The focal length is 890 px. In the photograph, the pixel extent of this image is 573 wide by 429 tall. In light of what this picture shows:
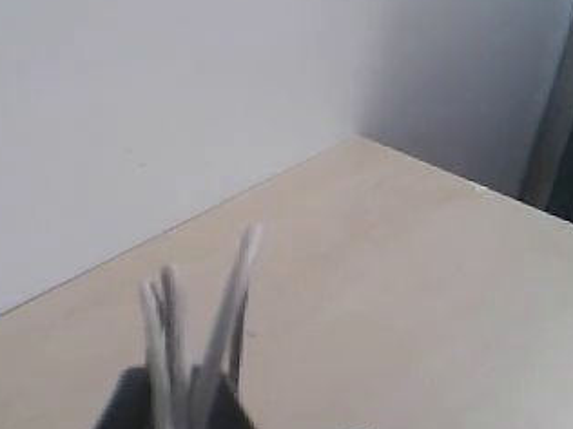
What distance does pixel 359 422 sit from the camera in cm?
62.5

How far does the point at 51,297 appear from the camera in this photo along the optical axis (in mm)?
701

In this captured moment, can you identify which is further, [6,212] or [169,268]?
[169,268]

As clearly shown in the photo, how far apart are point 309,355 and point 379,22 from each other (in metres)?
0.412

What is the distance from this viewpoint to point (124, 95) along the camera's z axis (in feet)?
2.228

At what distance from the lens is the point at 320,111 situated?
92.4 centimetres

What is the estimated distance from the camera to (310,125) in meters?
0.923

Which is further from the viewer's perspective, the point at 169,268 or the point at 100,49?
the point at 169,268

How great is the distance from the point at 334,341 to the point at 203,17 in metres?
0.277

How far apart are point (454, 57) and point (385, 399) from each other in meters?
0.584

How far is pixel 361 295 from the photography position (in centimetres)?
75.1

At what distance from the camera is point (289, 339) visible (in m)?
0.690

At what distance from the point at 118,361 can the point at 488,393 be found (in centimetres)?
26.6

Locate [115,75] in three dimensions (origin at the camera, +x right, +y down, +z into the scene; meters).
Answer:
(-0.129, -0.105, 0.660)

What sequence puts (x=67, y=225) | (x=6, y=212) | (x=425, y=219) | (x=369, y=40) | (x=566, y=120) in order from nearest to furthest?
(x=6, y=212) < (x=67, y=225) < (x=425, y=219) < (x=369, y=40) < (x=566, y=120)

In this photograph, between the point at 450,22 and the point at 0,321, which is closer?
the point at 0,321

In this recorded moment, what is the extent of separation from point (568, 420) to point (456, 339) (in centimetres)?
9.9

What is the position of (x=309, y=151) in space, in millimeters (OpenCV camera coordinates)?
(23, -67, 942)

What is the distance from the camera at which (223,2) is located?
727 millimetres

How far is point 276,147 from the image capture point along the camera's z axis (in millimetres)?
887

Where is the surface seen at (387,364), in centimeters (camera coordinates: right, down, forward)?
(7.3, 11.1, 68.0)

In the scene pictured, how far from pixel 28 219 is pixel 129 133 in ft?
0.361

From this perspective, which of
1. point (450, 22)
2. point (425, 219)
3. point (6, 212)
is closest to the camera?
point (6, 212)
